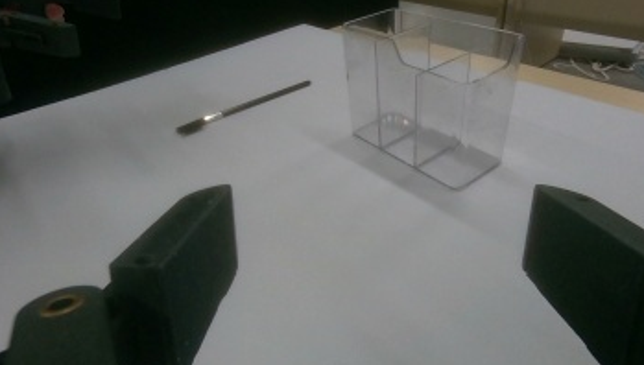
is the camera less than 800 millimetres away from the surface at (416,23)
True or false?
=> True
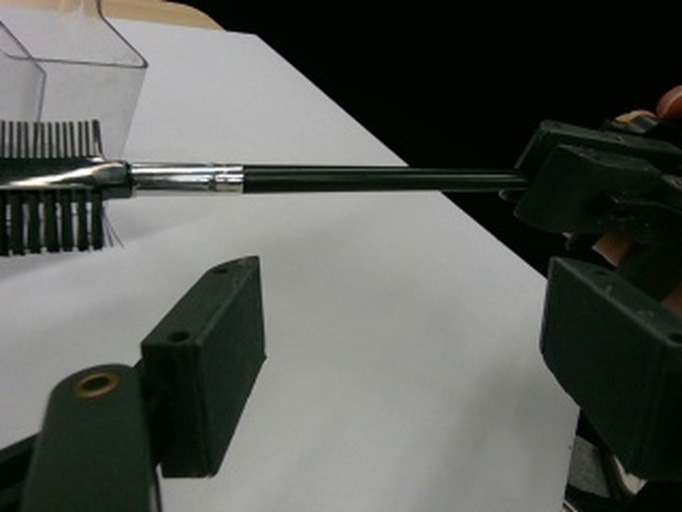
is the camera less than 120 millimetres away from the surface at (54,84)
True or false?
=> False
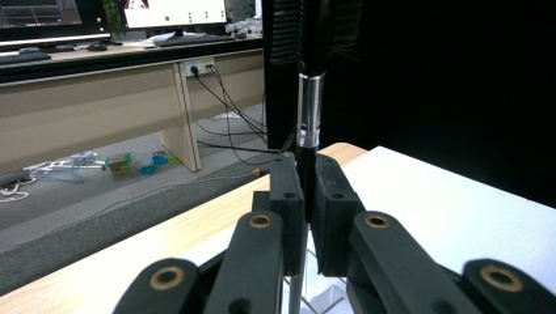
is the camera less than 820 millimetres away from the surface at (203,25)
True or false?
=> False
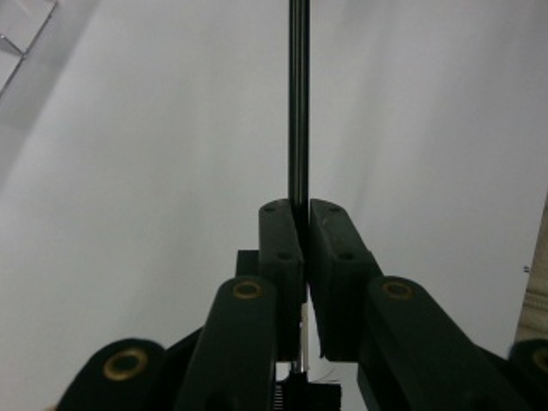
is the camera less than 380 millimetres away from the surface at (454,67)
True or false?
=> True
